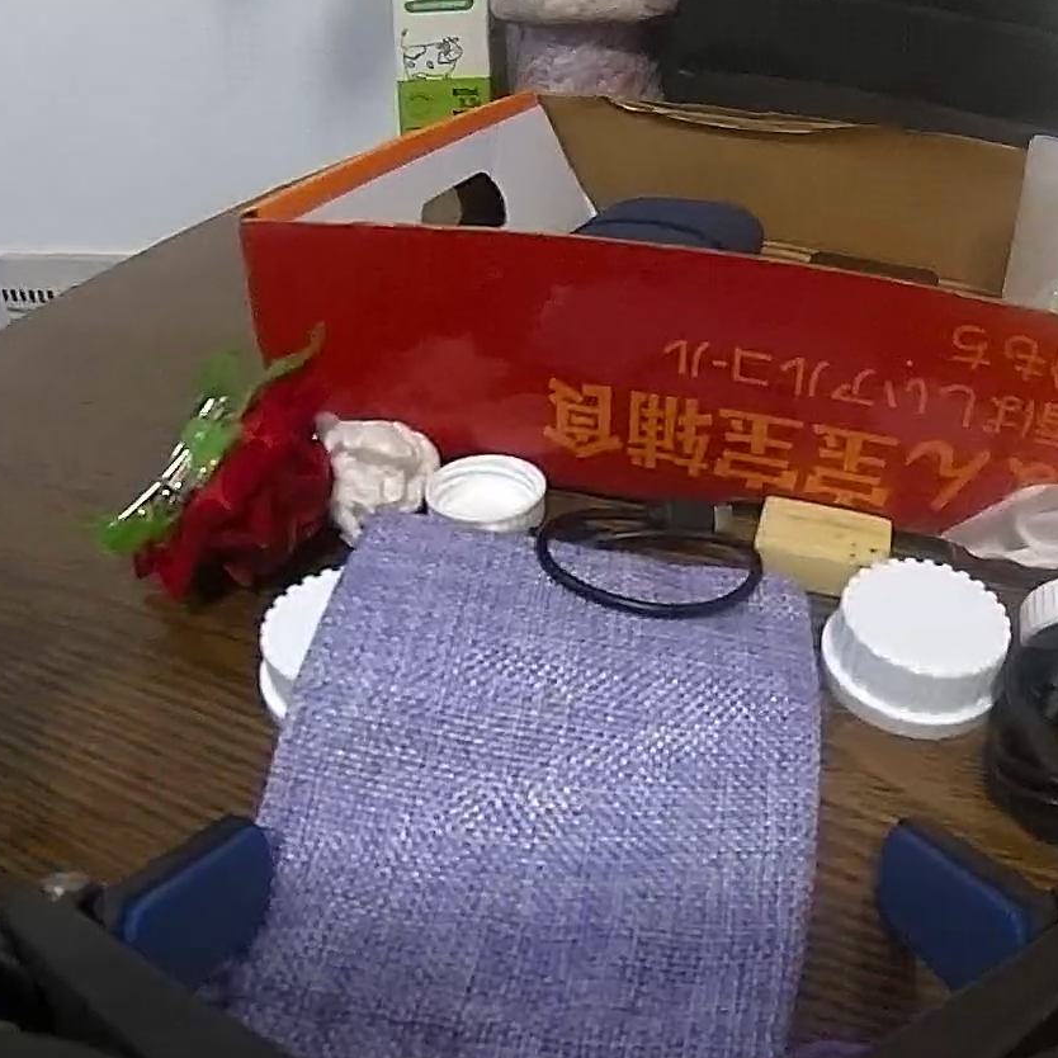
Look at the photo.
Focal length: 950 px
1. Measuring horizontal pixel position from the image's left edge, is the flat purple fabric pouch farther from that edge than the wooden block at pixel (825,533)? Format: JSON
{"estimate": "no"}
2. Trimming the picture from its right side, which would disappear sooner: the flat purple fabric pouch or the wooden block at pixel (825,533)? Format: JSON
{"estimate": "the wooden block"}
